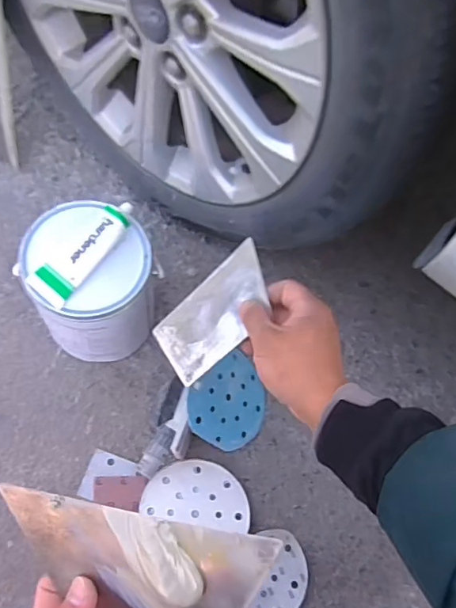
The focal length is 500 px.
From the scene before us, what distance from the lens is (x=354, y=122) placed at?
476 millimetres

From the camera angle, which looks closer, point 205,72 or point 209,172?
point 205,72

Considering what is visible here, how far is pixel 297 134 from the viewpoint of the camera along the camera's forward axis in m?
0.547

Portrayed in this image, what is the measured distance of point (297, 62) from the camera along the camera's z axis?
49.2 cm

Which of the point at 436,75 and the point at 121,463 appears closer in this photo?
the point at 436,75

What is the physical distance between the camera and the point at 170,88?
657 mm

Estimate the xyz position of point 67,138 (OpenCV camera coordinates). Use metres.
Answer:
(-0.275, -0.265, 0.888)

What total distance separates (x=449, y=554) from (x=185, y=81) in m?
0.549

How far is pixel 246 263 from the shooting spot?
48.4 cm

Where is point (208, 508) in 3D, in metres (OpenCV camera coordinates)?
(-0.027, 0.279, 0.632)

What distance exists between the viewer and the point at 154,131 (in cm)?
70.4

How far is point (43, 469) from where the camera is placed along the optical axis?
25.29 inches

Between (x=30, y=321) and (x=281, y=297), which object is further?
(x=30, y=321)

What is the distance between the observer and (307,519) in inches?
25.54

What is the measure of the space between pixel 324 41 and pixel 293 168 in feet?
0.446

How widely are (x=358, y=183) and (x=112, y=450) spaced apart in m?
0.447

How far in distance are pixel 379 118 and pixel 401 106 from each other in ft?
0.058

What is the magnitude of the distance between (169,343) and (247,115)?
255 mm

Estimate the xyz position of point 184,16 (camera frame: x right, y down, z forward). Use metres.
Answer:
(-0.047, -0.275, 0.554)

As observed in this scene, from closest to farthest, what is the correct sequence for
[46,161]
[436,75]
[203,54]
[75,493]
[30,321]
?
1. [436,75]
2. [203,54]
3. [75,493]
4. [30,321]
5. [46,161]

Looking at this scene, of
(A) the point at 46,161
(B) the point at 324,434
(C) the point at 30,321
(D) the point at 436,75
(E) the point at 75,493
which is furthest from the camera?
(A) the point at 46,161

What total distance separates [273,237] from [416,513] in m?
0.421

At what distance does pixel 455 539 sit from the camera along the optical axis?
30.3 cm
